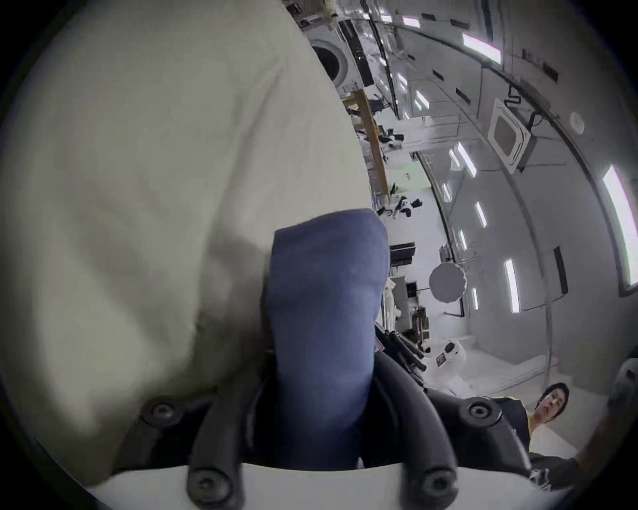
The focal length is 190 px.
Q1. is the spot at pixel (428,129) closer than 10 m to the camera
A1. Yes.

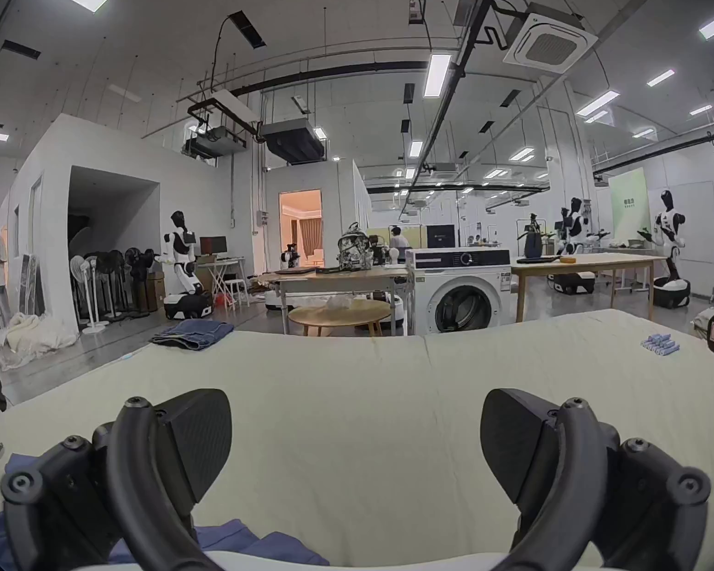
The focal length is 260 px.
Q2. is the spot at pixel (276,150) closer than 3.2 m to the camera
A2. No.

